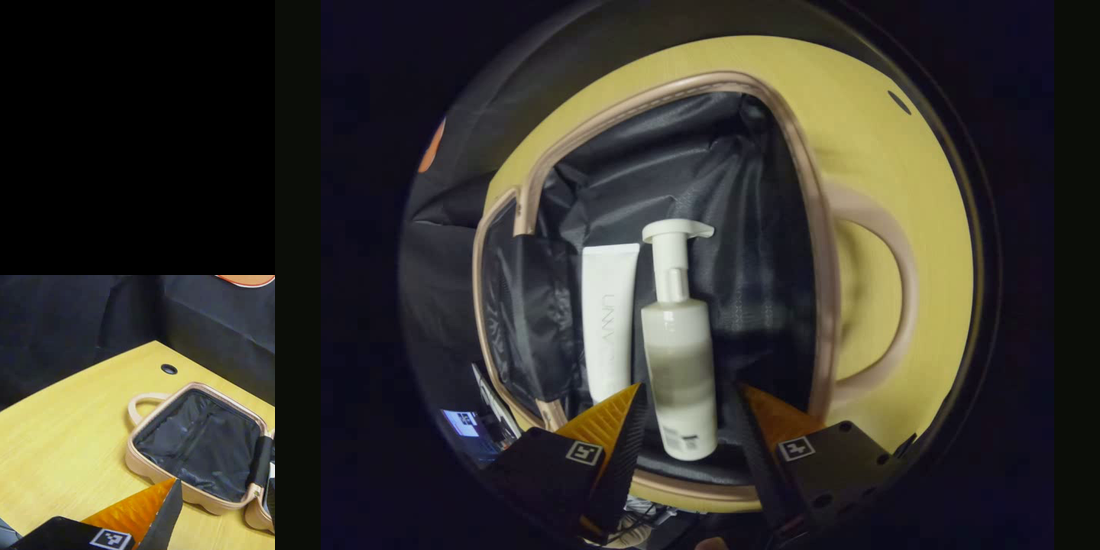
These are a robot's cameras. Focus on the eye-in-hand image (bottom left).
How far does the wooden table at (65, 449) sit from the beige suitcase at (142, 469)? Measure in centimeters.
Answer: 13.9cm
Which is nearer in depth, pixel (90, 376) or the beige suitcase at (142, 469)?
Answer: the beige suitcase at (142, 469)
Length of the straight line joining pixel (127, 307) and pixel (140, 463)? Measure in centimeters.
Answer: 61.4cm
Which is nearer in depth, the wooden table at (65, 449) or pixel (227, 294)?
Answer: the wooden table at (65, 449)
